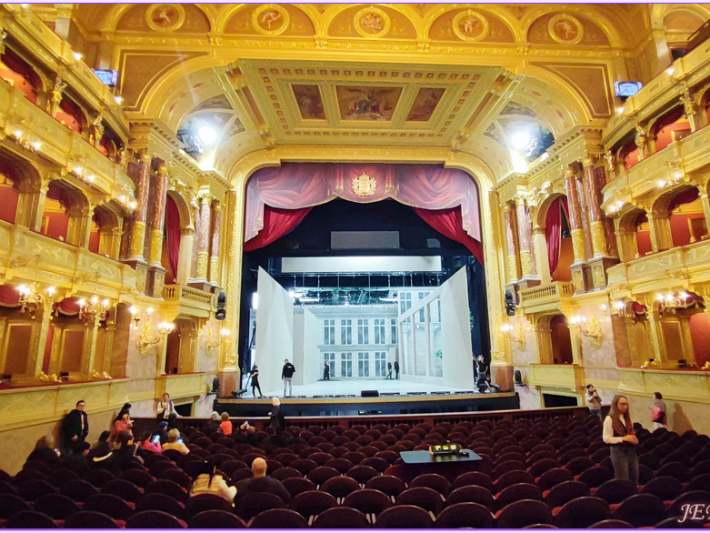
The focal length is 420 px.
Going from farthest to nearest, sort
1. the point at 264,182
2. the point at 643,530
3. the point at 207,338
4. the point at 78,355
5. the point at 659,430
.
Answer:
1. the point at 264,182
2. the point at 207,338
3. the point at 78,355
4. the point at 659,430
5. the point at 643,530

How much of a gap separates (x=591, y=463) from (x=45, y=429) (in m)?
9.88

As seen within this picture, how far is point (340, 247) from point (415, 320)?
8.56 m

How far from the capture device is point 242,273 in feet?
60.9

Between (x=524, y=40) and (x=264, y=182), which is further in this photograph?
(x=264, y=182)

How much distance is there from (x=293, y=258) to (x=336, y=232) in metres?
2.55

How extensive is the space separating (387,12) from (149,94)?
7.93 metres

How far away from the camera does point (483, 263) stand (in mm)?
18549

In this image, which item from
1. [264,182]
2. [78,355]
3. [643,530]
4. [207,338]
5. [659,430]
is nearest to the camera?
[643,530]

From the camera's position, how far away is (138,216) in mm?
12838

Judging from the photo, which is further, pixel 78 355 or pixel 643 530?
pixel 78 355

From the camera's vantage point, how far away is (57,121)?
9.96 m

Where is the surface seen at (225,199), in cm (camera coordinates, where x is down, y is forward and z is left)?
(-278, 1783, 539)

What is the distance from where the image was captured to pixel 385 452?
6618 millimetres

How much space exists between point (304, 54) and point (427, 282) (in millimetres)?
13735

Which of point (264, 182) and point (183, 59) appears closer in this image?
point (183, 59)

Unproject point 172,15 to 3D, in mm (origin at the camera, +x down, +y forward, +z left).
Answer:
(-7923, 13560, 5745)

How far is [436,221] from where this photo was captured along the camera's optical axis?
19.5 m

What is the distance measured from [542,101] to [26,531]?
55.5ft

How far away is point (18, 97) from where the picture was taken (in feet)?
29.2

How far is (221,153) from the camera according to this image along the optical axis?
1729cm

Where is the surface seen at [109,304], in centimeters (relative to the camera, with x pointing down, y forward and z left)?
(99, 1132, 642)

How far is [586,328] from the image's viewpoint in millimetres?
13587
